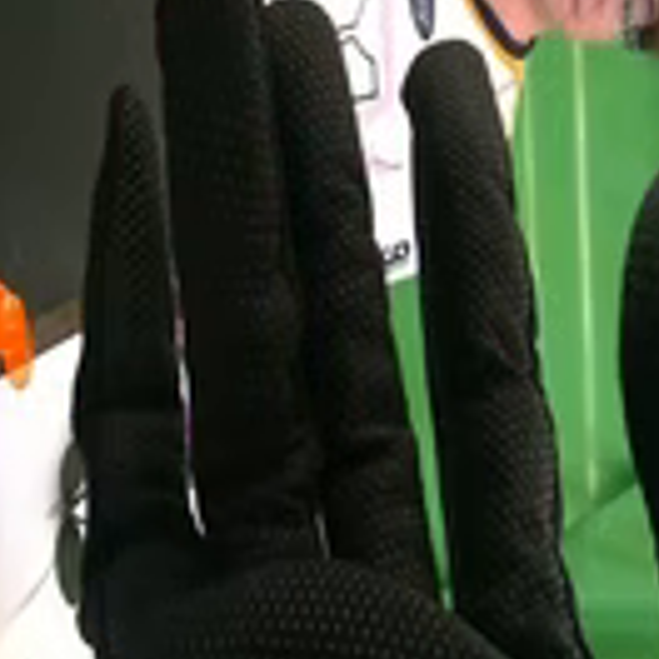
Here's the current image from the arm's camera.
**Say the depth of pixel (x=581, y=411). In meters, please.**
It's 1.32 meters away.

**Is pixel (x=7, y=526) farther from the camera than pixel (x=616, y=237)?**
No

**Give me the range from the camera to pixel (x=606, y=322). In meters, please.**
Close to 1.29 meters.

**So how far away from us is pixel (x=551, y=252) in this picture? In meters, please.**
Approximately 1.30 meters.

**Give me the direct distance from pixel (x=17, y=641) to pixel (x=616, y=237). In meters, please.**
Straight line: 1.34 meters.

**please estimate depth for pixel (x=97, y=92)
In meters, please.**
0.23 meters from the camera.

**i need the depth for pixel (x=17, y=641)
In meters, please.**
0.17 meters.

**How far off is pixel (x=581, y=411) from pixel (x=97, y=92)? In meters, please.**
I get 1.30 meters.

